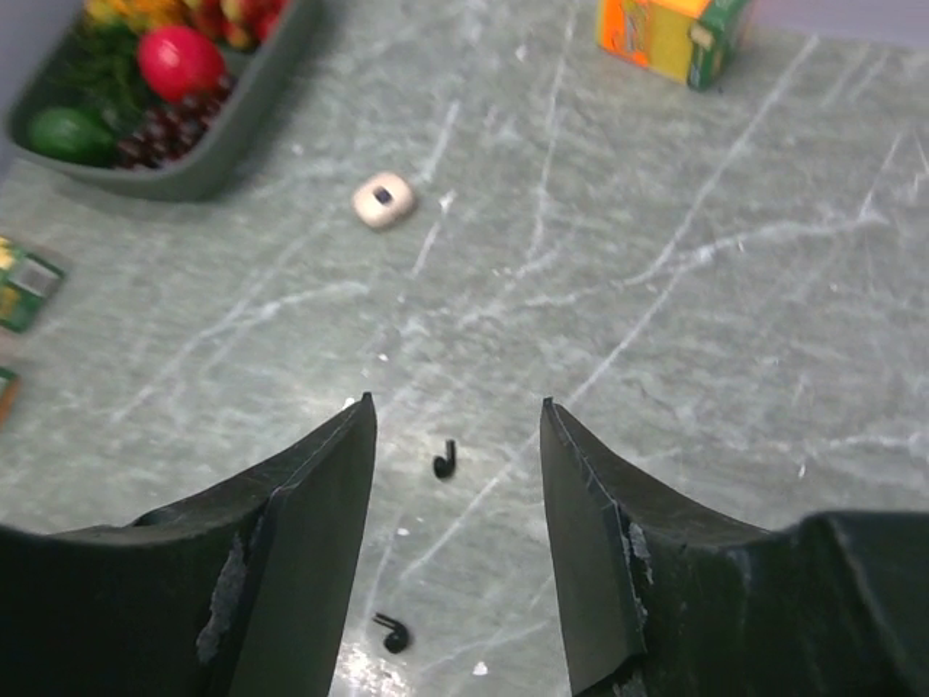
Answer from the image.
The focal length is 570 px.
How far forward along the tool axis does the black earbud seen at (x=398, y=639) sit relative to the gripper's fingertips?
around 0.5 in
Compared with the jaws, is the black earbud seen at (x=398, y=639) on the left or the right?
left
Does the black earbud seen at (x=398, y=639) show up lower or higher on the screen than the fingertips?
lower
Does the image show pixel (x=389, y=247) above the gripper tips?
yes
